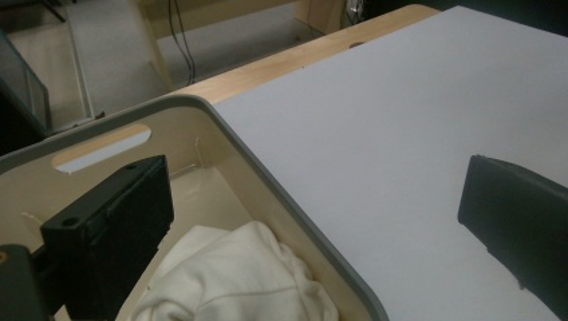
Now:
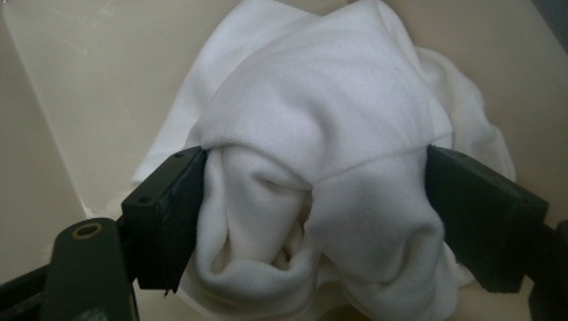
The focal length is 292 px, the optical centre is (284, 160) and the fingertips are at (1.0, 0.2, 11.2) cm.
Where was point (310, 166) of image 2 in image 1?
[195, 306]
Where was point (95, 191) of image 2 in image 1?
out of view
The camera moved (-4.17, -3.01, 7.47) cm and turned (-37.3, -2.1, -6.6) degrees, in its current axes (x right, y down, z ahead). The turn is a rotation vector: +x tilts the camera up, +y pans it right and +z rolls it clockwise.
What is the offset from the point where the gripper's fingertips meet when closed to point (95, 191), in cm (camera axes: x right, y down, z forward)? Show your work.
In image 1: out of view, so can't triangulate
Estimated depth ≈ 16.4 cm
Right of the camera = (x − centre x) × depth ÷ focal length = (95 − 284) × 16.4 ÷ 292 = -10.6 cm
Down from the camera = (y − centre y) × depth ÷ focal length = (191 − 160) × 16.4 ÷ 292 = 1.7 cm
Offset = (right, down, depth) − fingertips = (-10.6, 1.7, 16.4) − (1.0, 0.2, 11.2) = (-11.6, 1.5, 5.2) cm
Is that point where the fingertips would close? no
